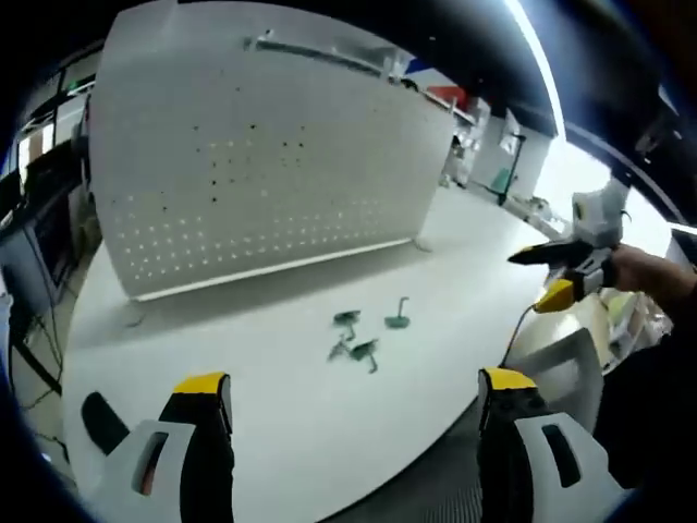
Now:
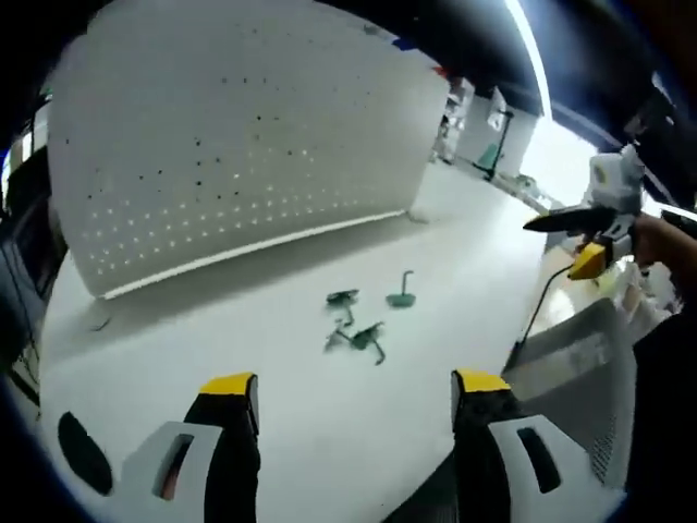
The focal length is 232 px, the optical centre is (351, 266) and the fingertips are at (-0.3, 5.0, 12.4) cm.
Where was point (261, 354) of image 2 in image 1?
[273, 359]
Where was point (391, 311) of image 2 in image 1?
[388, 330]
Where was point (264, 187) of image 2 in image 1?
[275, 221]
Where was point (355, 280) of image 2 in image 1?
[359, 302]
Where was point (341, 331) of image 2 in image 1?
[343, 344]
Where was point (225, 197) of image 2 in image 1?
[240, 229]
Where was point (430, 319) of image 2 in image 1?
[422, 339]
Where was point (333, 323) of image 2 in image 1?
[337, 337]
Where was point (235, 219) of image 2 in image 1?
[245, 248]
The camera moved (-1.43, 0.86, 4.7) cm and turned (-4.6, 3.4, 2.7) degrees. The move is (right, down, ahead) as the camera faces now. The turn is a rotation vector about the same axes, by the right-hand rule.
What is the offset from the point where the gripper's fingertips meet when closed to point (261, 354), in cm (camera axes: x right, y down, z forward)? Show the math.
Match in image 1: (273, 359)
Lens distortion: too large to triangulate
Estimated depth ≈ 21.8 cm
Right of the camera ≈ -9.4 cm
Down from the camera ≈ 9.2 cm
From the fingertips = (right, down, depth) − fingertips = (-9.4, 9.2, 21.8) − (-0.3, 5.0, 12.4) = (-9.1, 4.2, 9.4) cm
Would the fingertips close on that exact spot? no
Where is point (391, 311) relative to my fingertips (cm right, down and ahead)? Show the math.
Match in image 1: (388, 330)
Lens distortion: small
Corrected for the turn = (388, 330) rotated by (4.6, -3.4, -2.7) degrees = (376, 308)
Parallax in x = 376 − 391 = -15 px
Pixels from centre = 376 − 351 = 25 px
Depth = (focal length × move right − pixels from centre × move ahead) / parallax = (232 × (-1.43) − 25 × 4.7) / (-15) = (-331.76 − 117.5) / (-15) = -449.26 / (-15) = 30.0 cm
Right of the camera ≈ 5.3 cm
Down from the camera ≈ 5.9 cm
From the fingertips = (right, down, depth) − fingertips = (5.3, 5.9, 30.0) − (-0.3, 5.0, 12.4) = (5.6, 0.9, 17.6) cm
Would the fingertips close on that exact spot? no
